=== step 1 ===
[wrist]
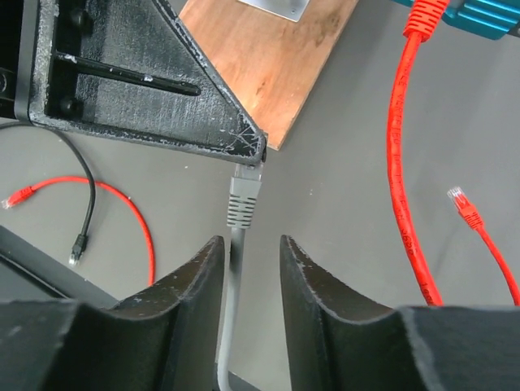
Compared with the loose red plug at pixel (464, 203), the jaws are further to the left in the image.
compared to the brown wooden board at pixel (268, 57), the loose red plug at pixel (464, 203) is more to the right in this shot.
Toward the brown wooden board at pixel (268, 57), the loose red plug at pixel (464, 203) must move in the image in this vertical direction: up.
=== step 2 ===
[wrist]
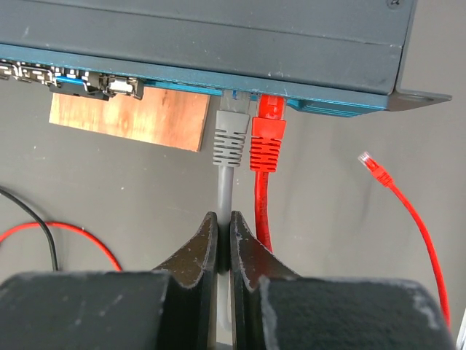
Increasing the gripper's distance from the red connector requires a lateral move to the left.
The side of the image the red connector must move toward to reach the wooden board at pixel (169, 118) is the left.
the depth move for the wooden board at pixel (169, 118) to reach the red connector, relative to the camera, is closer
